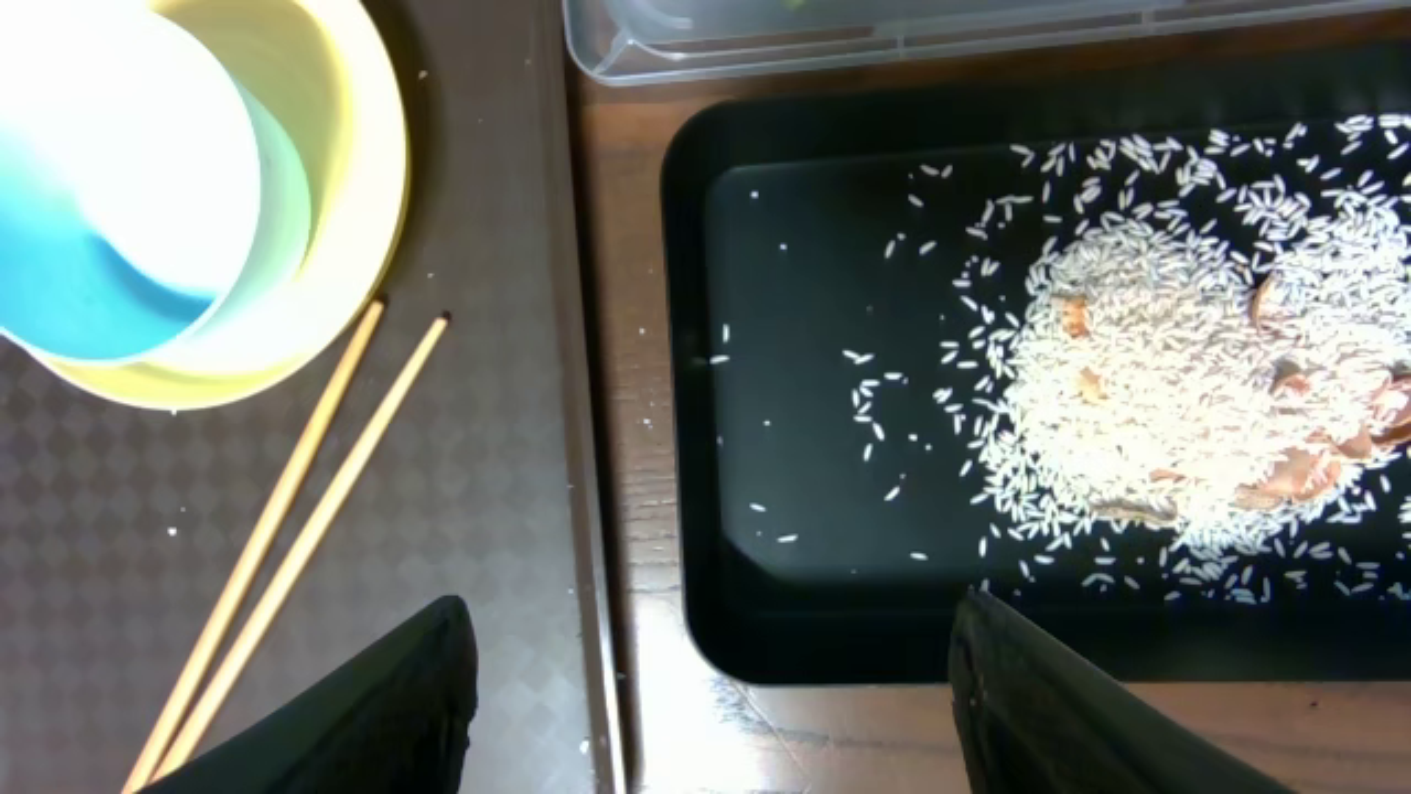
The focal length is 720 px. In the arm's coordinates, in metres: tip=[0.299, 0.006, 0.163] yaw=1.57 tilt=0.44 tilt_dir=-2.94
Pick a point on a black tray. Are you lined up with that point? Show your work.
Black tray: at (821, 609)
Where the gripper would land: (746, 490)
Error right in the image ~ 0.028 m
Error up in the image ~ -0.045 m
Image right, in the arm's axes = (cos(yaw), sin(yaw)) = (cos(1.57), sin(1.57)) = (0.001, 1.000)
Image up, in the arm's axes = (-sin(yaw), cos(yaw)) = (-1.000, 0.001)
Move = error right * image right + error up * image up = 0.028 * (0.001, 1.000) + (-0.045) * (-1.000, 0.001) = (0.045, 0.028) m
Goal = tip + move = (0.299, 0.006) + (0.045, 0.028) = (0.344, 0.034) m
Length of the move = sqrt(0.045**2 + 0.028**2) = 0.053 m
Lined up (within 0.02 m)? 0.053 >= 0.02, so no
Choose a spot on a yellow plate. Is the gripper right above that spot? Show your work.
Yellow plate: at (300, 51)
Where the gripper would land: (746, 490)
Error right in the image ~ -0.171 m
Error up in the image ~ 0.167 m
Image right, in the arm's axes = (cos(yaw), sin(yaw)) = (cos(1.57), sin(1.57)) = (0.001, 1.000)
Image up, in the arm's axes = (-sin(yaw), cos(yaw)) = (-1.000, 0.001)
Move = error right * image right + error up * image up = -0.171 * (0.001, 1.000) + 0.167 * (-1.000, 0.001) = (-0.167, -0.171) m
Goal = tip + move = (0.299, 0.006) + (-0.167, -0.171) = (0.132, -0.165) m
Length of the move = sqrt((-0.167)**2 + (-0.171)**2) = 0.239 m
Lined up (within 0.02 m)? 0.239 >= 0.02, so no
